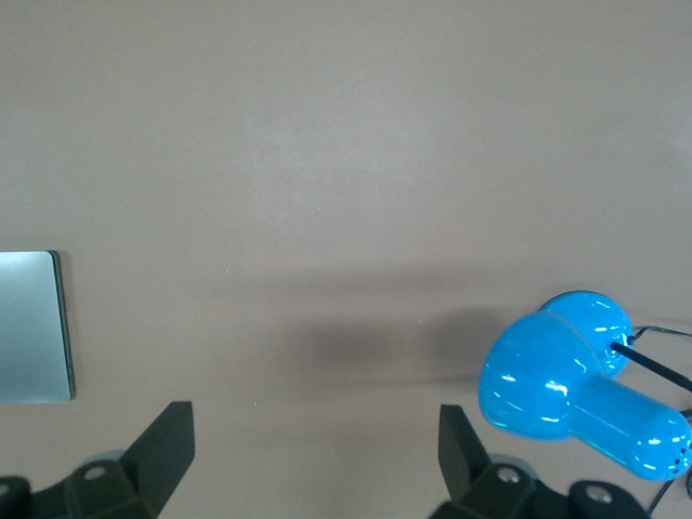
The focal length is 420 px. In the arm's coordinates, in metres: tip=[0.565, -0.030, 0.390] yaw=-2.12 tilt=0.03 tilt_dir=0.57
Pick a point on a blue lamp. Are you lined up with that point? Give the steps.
Blue lamp: pixel (546, 388)
Spot straight below the gripper: (346, 275)
Offset right in the image ≈ 0.164 m
Offset up in the image ≈ -0.060 m
Image right, in the arm's axes = (cos(yaw), sin(yaw)) = (cos(-2.12), sin(-2.12)) = (-0.522, -0.853)
Image up, in the arm's axes = (-sin(yaw), cos(yaw)) = (0.853, -0.522)
Move = offset right · image right + offset up · image up = 0.164 · (-0.522, -0.853) + (-0.060) · (0.853, -0.522) = (-0.137, -0.109) m
Target = tip + move = (0.565, -0.030) + (-0.137, -0.109) = (0.428, -0.139) m
Length of the move = √((-0.137)² + (-0.109)²) = 0.175 m
Lined up (within 0.02 m)? 0.175 ≥ 0.02, so no
